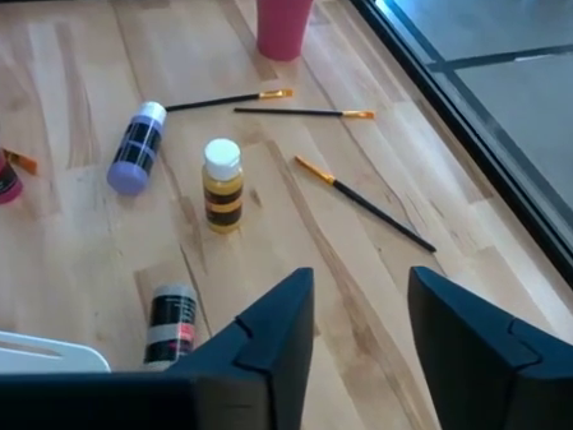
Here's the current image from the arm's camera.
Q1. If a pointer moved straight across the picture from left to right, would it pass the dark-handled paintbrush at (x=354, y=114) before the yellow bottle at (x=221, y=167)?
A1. no

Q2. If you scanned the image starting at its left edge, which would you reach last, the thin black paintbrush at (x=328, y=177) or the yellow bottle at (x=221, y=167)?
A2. the thin black paintbrush

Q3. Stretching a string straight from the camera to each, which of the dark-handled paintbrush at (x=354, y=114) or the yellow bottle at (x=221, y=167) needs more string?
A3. the dark-handled paintbrush

